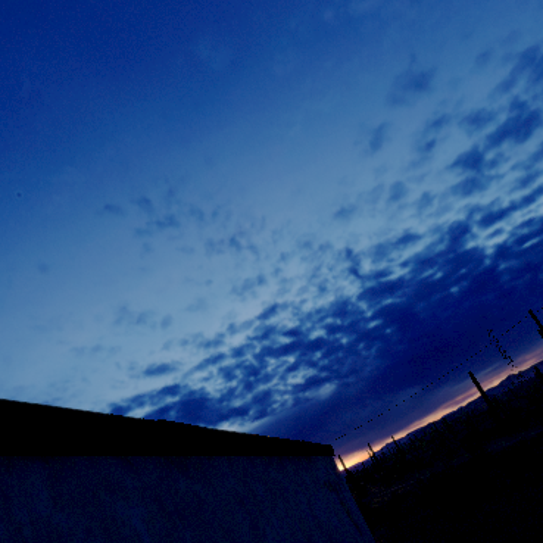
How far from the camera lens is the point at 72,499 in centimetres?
232

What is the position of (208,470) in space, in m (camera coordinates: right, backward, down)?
(-0.57, -4.00, 1.85)

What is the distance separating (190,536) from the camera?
310 centimetres

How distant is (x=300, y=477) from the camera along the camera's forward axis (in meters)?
6.79

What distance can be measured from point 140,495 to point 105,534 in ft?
1.67

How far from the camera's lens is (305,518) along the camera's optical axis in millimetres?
5809

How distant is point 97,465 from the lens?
2.68 m

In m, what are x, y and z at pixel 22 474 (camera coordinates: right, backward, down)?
(-1.20, -2.14, 1.01)

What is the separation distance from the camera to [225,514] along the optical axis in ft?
12.5

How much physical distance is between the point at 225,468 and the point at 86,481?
83.7 inches

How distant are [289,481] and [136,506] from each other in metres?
3.81

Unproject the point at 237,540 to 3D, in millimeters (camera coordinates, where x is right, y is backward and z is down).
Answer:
(-296, -3704, 2370)

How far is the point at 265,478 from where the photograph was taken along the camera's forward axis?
5.27 m

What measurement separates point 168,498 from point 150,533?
0.42 meters

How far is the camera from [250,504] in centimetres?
443

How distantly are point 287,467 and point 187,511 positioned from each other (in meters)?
3.46

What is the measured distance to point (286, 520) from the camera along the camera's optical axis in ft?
16.7

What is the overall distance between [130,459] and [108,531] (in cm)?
63
